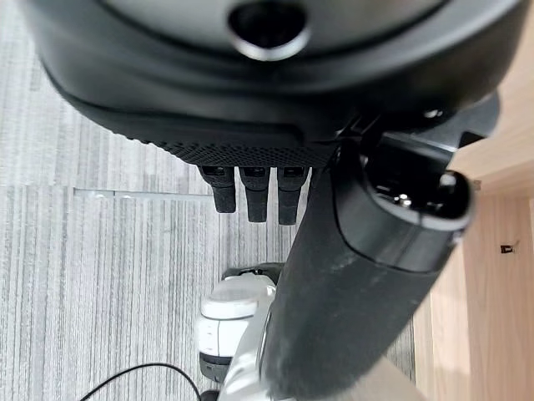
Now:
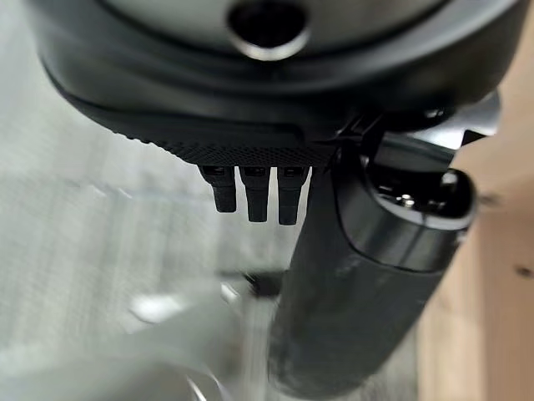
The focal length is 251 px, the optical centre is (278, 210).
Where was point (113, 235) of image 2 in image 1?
[122, 238]
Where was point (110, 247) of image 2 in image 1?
[121, 250]
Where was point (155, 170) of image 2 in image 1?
[157, 173]
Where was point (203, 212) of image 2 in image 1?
[205, 213]
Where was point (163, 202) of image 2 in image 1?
[167, 205]
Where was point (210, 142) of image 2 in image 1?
on the gripper
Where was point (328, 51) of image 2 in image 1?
on the gripper
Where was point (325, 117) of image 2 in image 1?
on the gripper
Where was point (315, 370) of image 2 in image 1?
on the gripper
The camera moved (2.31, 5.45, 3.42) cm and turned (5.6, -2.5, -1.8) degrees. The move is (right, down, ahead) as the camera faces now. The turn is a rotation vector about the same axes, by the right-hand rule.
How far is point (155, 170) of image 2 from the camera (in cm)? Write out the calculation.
In image 1: (157, 173)
Lens distortion: small
Without the rotation = (157, 173) rotated by (-5.6, 2.5, 1.8) degrees = (172, 195)
Shift in y = 195 - 170 = 25 px
Pixels from centre = 195 - 210 = -15 px
Depth = (focal length · move down - pixels from centre · move ahead) / shift = (251 · 5.45 - (-15) · 3.42) / 25 = (1367.95 - (-51.3)) / 25 = 1419.25 / 25 = 56.8 cm
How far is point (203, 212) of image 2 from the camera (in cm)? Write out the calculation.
In image 1: (205, 213)
Lens distortion: small
Without the rotation = (205, 213) rotated by (-5.6, 2.5, 1.8) degrees = (216, 235)
Shift in y = 235 - 212 = 23 px
Pixels from centre = 235 - 210 = 25 px
Depth = (focal length · move down - pixels from centre · move ahead) / shift = (251 · 5.45 - 25 · 3.42) / 23 = (1367.95 - 85.5) / 23 = 1282.45 / 23 = 55.8 cm
